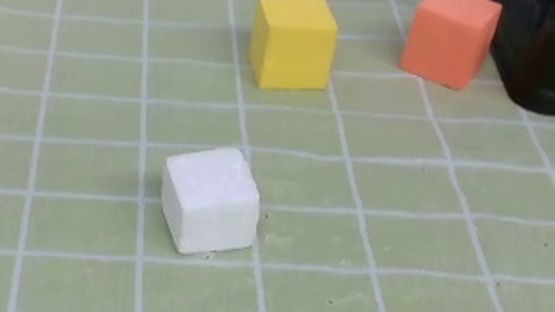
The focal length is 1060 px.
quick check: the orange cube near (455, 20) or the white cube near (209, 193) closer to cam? The white cube.
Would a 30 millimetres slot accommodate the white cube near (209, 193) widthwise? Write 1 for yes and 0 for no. 0
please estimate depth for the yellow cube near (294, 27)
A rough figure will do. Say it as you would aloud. Five hundred forty-four millimetres.
